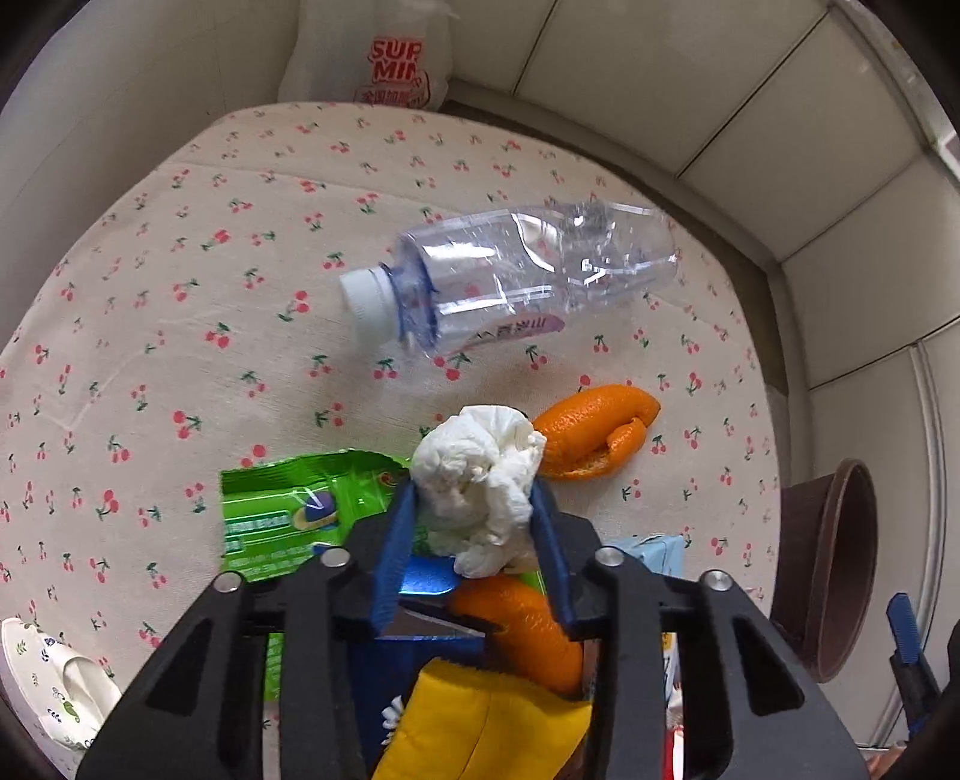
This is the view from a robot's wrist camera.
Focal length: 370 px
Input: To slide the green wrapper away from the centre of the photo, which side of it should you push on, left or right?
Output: right
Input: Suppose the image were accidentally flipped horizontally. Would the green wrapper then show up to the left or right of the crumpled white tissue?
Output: right
